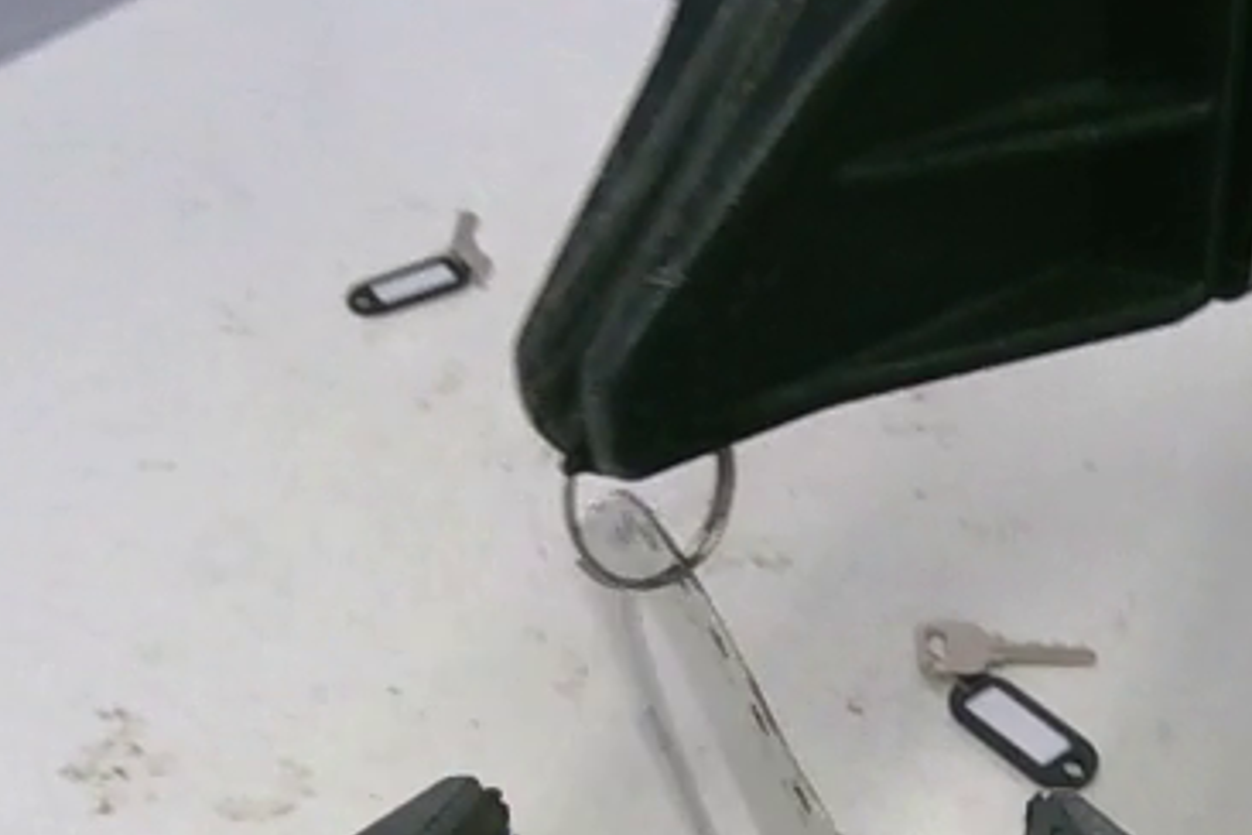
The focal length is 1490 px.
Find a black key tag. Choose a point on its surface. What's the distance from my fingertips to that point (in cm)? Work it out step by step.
Where the fingertips would meet: pixel (761, 809), depth ≈ 14.9 cm
Black key tag: pixel (1017, 727), depth ≈ 41.7 cm
Ahead = object depth − fingertip depth = 41.7 − 14.9 = 26.8 cm
Right of the fingertips ≈ 6.3 cm
Down from the fingertips ≈ 0.7 cm
Straight-line distance = √(ahead² + right² + down²) = √(26.8² + 6.3² + 0.7²) = 27.5 cm
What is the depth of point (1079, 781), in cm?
40.4
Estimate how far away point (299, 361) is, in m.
0.531
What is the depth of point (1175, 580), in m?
0.465
